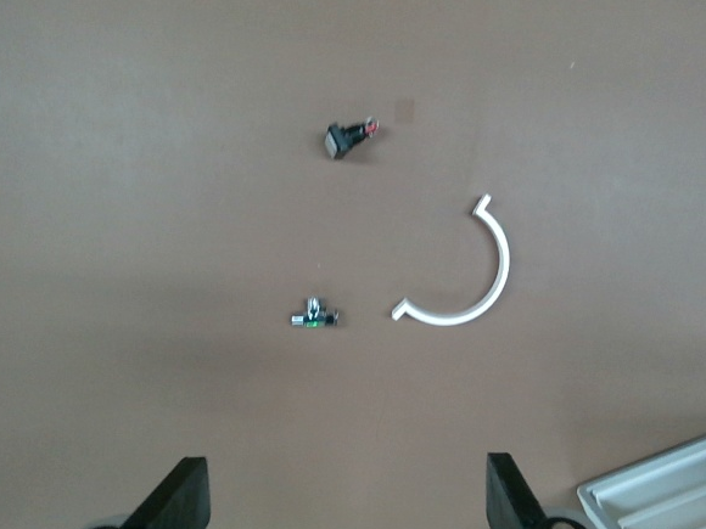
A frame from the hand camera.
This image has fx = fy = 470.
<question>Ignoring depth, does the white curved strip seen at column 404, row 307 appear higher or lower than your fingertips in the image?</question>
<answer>higher</answer>
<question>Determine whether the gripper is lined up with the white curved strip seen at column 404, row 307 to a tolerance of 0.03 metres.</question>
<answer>no</answer>
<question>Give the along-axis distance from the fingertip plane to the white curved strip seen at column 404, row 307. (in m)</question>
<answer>0.446</answer>
